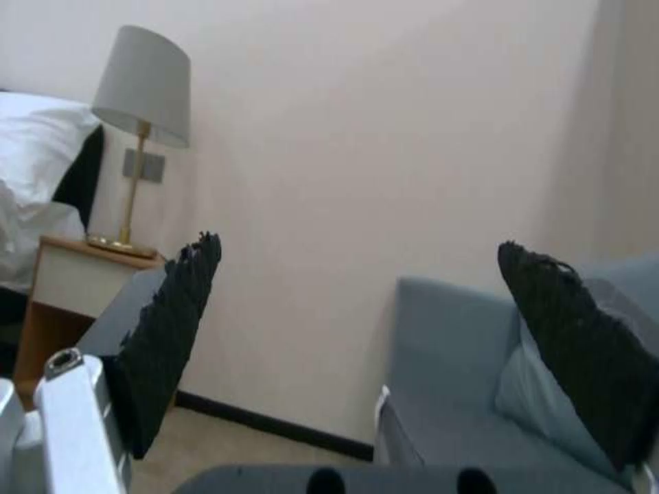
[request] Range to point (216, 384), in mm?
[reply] 1374 mm.
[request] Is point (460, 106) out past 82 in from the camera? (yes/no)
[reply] No.
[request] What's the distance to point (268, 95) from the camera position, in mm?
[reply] 1450 mm.
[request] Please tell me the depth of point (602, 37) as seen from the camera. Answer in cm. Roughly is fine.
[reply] 139 cm.
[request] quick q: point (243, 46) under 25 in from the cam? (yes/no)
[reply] No.
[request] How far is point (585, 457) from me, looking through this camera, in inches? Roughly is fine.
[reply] 31 in.
